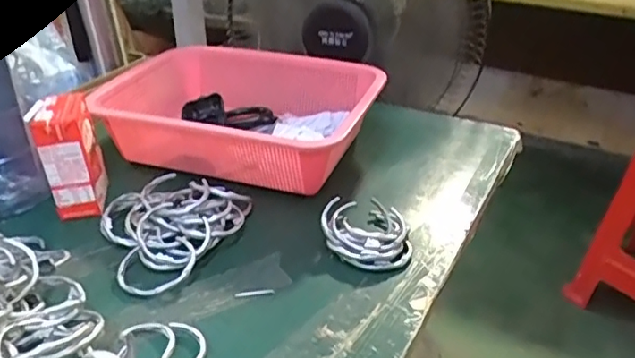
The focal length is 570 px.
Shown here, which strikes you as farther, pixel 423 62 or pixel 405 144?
pixel 423 62

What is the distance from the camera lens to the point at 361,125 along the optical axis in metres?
0.679

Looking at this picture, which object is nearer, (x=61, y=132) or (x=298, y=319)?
(x=298, y=319)

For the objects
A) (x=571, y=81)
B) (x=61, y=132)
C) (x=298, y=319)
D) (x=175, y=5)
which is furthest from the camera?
(x=571, y=81)

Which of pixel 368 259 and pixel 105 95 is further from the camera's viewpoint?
pixel 105 95

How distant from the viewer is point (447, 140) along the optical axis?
0.664m

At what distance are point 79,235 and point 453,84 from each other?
0.510 meters

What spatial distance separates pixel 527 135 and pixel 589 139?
21.5 centimetres

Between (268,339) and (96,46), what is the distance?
0.494 m

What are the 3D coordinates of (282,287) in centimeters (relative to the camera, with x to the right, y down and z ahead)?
(-2.9, 9.1, 47.2)

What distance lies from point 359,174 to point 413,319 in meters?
0.211

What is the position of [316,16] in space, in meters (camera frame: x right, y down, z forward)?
(-0.002, -0.214, 0.744)

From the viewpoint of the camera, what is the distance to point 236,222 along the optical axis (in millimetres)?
524

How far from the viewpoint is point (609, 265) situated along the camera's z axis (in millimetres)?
1278

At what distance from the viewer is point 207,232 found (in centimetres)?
49.8

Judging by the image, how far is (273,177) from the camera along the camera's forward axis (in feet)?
1.880

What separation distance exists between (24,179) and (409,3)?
566 mm

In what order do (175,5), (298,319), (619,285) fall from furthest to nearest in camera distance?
(619,285) → (175,5) → (298,319)

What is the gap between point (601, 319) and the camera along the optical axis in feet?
4.617

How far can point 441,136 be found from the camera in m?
0.669

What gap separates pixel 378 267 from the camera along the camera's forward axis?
483 mm

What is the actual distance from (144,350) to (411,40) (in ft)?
1.995

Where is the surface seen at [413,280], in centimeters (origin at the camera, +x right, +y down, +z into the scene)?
(8.1, 8.6, 47.7)
